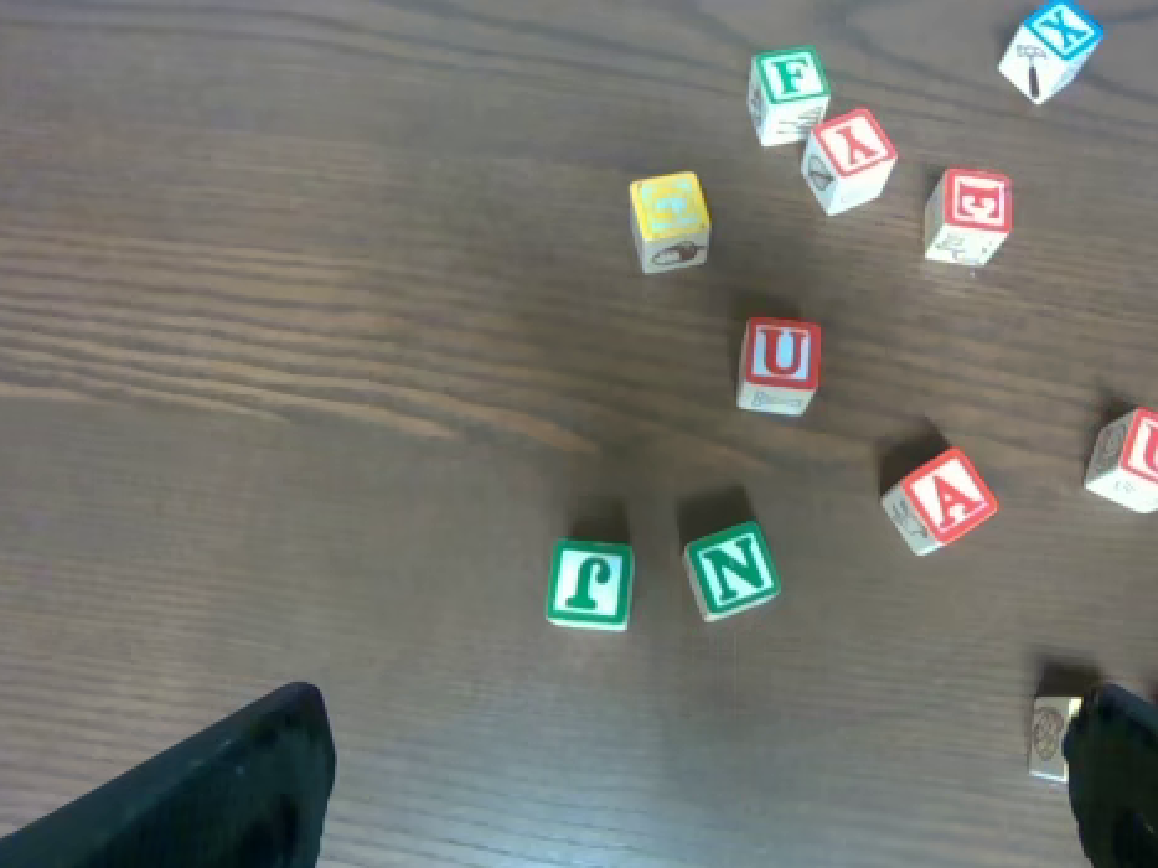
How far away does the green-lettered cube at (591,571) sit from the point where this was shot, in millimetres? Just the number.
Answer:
302
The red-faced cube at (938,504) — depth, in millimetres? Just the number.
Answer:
316
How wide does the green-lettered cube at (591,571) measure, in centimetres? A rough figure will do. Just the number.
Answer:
3
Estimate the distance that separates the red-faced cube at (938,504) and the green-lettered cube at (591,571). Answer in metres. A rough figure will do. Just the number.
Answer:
0.14
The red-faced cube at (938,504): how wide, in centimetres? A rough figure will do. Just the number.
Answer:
4
